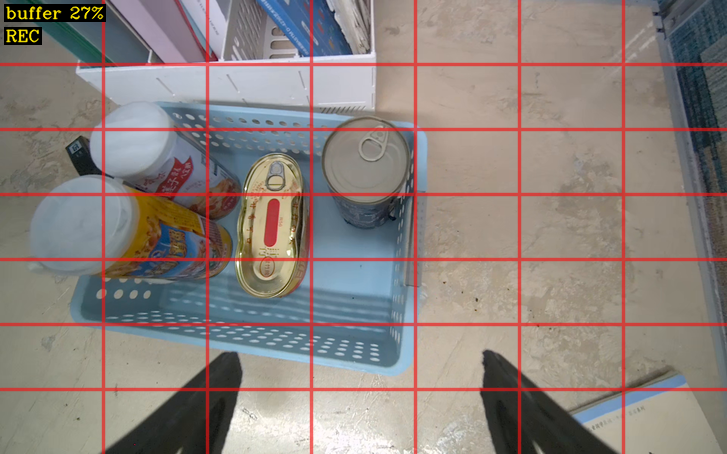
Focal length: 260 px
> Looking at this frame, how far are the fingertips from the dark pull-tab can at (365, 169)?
Something like 15.3cm.
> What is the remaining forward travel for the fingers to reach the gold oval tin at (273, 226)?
About 18.2cm, forward only.
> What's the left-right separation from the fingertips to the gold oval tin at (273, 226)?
Roughly 9.4cm to the left.
